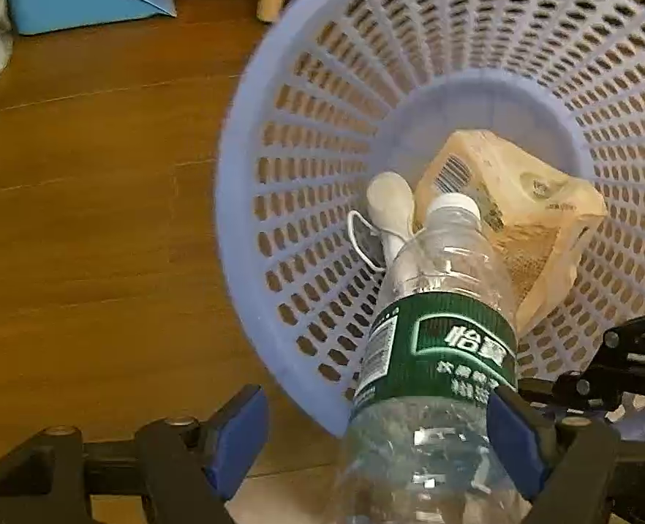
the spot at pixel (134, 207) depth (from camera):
0.44 m
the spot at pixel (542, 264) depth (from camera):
0.27 m
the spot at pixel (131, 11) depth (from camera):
0.66 m
